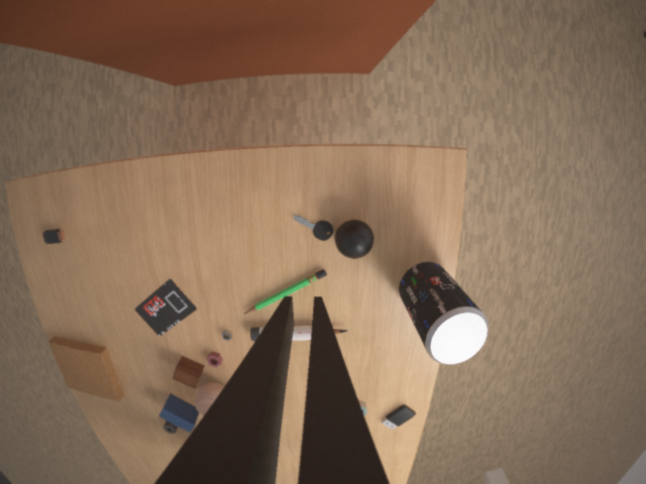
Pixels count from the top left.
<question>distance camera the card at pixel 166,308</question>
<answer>~39.9 centimeters</answer>
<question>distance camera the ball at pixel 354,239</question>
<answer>~33.1 centimeters</answer>
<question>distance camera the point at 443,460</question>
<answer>~165.7 centimeters</answer>
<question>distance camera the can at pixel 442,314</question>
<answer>~27.7 centimeters</answer>
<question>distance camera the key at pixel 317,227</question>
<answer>~36.7 centimeters</answer>
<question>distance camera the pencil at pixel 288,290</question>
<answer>~38.5 centimeters</answer>
